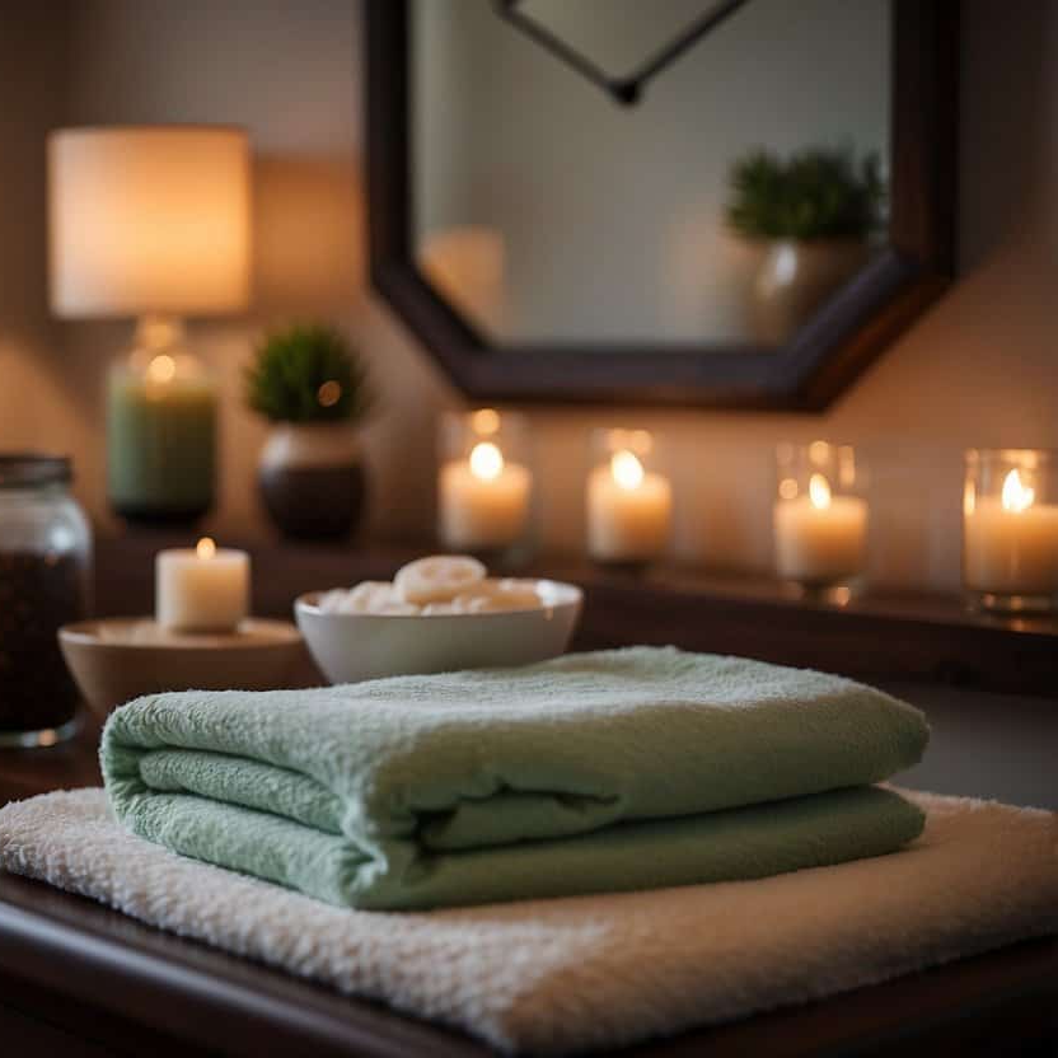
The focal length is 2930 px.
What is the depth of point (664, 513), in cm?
192.8
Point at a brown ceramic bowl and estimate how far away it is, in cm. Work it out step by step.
Location: (177, 658)
Endpoints: (70, 660), (307, 658)
Span in pixels = √((307 - 70)² + (660 - 658)²) = 237 px
Real span ≈ 12.9 cm
Distance from the camera = focal length × real span / span in pixels = 2930 × 12.9 / 237 = 159.5 cm
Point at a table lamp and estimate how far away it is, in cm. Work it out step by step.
Location: (159, 276)
Endpoints: (144, 125), (165, 520)
Span in pixels = √((165 - 144)² + (520 - 125)²) = 396 px
Real span ≈ 30.8 cm
Distance from the camera = focal length × real span / span in pixels = 2930 × 30.8 / 396 = 227.9 cm
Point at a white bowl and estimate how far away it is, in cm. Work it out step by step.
Location: (438, 636)
Endpoints: (309, 645), (574, 627)
Span in pixels = √((574 - 309)² + (645 - 627)²) = 266 px
Real span ≈ 13.7 cm
Distance from the camera = focal length × real span / span in pixels = 2930 × 13.7 / 266 = 150.9 cm
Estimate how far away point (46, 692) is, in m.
1.650
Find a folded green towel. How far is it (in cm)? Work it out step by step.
Location: (520, 777)
Endpoints: (107, 783), (921, 753)
Span in pixels = √((921 - 107)² + (783 - 753)²) = 815 px
Real span ≈ 35.2 cm
Distance from the camera = focal length × real span / span in pixels = 2930 × 35.2 / 815 = 126.5 cm
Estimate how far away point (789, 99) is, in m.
1.861
